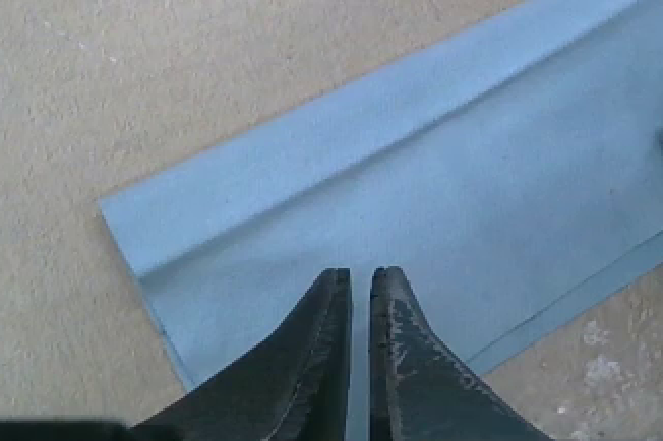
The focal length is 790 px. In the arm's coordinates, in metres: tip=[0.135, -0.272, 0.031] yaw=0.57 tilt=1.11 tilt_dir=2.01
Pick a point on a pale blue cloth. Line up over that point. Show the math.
Pale blue cloth: pixel (497, 165)
Where the gripper would land: (342, 294)
Gap right in the picture ≈ 0.034 m
Gap up in the picture ≈ 0.029 m
Picture right, in the arm's axes = (cos(yaw), sin(yaw)) = (cos(0.57), sin(0.57)) = (0.842, 0.540)
Picture up, in the arm's axes = (-sin(yaw), cos(yaw)) = (-0.540, 0.842)
Move = gap right · picture right + gap up · picture up = 0.034 · (0.842, 0.540) + 0.029 · (-0.540, 0.842) = (0.013, 0.043) m
Goal = tip + move = (0.135, -0.272) + (0.013, 0.043) = (0.148, -0.229) m
Length of the move = √(0.013² + 0.043²) = 0.045 m
Lined up before moving (within 0.02 m)? 0.045 ≥ 0.02, so no
